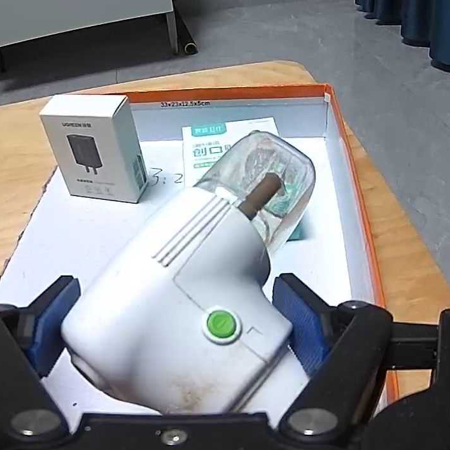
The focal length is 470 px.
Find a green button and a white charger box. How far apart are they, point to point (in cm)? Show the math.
Green button: pixel (219, 323), depth ~ 10.2 cm
White charger box: pixel (91, 130), depth ~ 31.0 cm
Offset in the image plane ~ 8.9 cm
Depth offset = 31.0 - 10.2 = 20.8 cm
Distance = sqrt(offset in the image plane**2 + depth offset**2) = sqrt(8.9**2 + 20.8**2) = 22.6 cm
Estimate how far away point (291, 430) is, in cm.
5.5
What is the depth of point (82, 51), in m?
1.642
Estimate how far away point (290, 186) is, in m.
0.135
